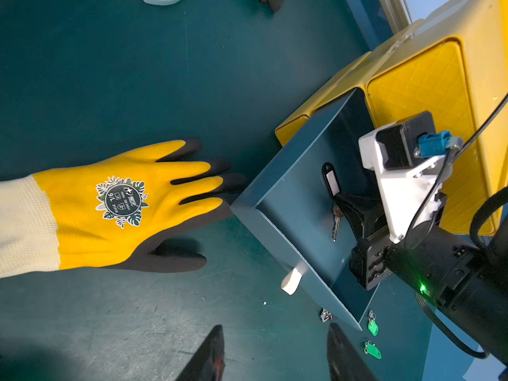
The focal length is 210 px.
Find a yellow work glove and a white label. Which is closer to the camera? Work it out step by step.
Yellow work glove: at (123, 203), depth ≈ 19.2 cm
White label: at (331, 180), depth ≈ 26.2 cm
Compare the depths: 19.2 < 26.2
Closer to the camera: yellow work glove
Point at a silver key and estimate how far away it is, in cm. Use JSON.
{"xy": [336, 223], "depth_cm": 27.4}
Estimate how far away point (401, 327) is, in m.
0.556
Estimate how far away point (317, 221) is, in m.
0.261
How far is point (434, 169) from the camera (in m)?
0.153
